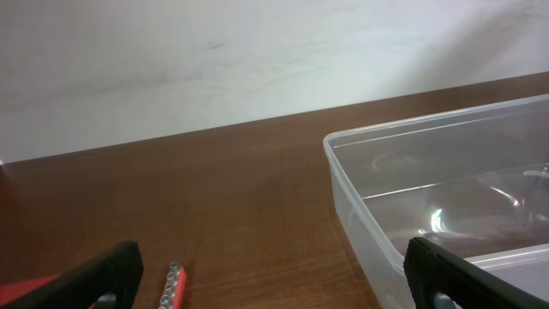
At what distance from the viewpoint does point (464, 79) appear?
0.644 meters

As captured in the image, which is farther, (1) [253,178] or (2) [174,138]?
(2) [174,138]

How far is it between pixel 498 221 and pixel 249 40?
49.2 cm

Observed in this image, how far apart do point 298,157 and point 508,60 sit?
56.8 centimetres

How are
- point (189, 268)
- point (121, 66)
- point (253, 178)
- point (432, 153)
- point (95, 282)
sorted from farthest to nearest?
1. point (121, 66)
2. point (253, 178)
3. point (432, 153)
4. point (189, 268)
5. point (95, 282)

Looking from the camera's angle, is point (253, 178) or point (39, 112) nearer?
point (253, 178)

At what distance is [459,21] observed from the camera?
0.582 metres

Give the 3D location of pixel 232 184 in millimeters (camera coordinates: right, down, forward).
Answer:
(-67, 45, 429)

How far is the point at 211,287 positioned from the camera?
0.919 feet

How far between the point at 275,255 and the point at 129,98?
1.539 feet

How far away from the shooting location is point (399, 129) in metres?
0.314

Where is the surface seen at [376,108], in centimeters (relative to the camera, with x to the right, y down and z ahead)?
(21.6, -10.0, 59.8)

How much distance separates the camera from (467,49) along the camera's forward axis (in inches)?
24.07

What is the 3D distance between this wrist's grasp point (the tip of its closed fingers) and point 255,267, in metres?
0.216

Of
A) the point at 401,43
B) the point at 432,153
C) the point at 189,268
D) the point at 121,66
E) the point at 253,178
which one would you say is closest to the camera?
the point at 189,268

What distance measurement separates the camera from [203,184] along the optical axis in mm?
440

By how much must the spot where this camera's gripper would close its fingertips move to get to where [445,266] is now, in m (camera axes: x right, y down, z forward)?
(0.047, -0.004, -0.021)

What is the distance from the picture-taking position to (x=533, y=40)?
62.0cm

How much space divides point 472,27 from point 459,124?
1.361ft

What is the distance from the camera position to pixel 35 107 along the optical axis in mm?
565

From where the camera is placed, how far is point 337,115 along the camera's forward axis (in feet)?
1.951

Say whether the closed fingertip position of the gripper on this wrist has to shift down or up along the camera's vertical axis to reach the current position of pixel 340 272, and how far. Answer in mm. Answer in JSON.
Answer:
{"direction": "down", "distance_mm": 82}

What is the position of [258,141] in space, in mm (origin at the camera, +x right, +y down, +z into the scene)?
(-33, -27, 541)

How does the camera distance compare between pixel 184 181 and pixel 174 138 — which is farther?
pixel 174 138

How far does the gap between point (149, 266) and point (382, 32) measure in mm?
587

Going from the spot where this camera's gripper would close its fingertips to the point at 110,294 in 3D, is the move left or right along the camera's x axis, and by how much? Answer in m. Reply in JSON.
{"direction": "left", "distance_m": 0.047}

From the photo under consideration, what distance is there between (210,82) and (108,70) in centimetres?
20.0
